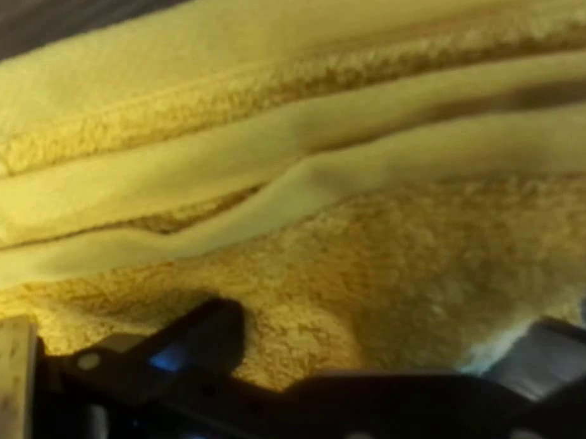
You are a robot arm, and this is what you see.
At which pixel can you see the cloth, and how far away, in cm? (296, 198), 11.8cm
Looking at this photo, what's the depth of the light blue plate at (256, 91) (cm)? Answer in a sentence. I don't see the light blue plate anywhere in the frame.
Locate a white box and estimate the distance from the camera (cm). I can't spot any white box.
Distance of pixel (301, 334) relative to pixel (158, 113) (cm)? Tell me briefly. 7.4cm
